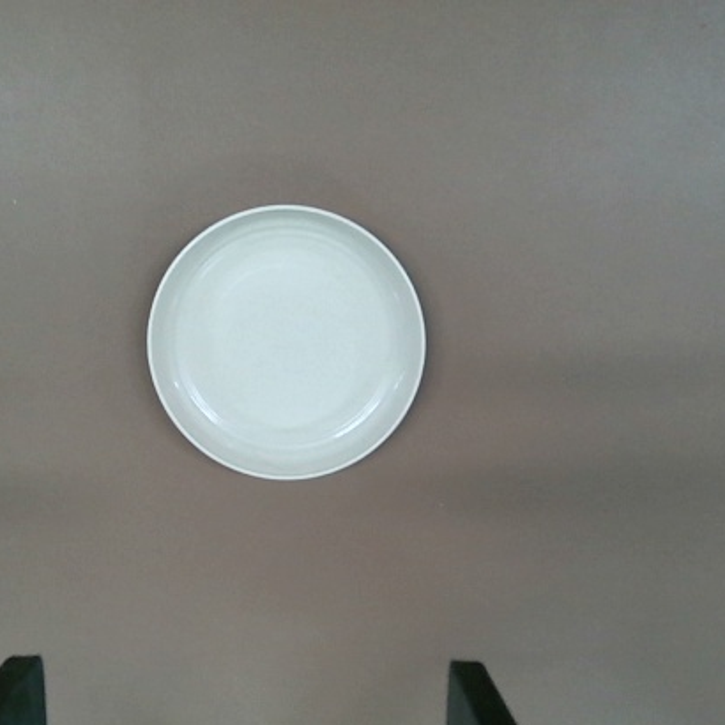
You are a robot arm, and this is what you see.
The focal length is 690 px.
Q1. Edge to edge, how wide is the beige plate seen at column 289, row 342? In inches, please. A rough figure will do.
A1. 8 inches

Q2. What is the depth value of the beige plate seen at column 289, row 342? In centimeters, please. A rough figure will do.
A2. 51 centimeters

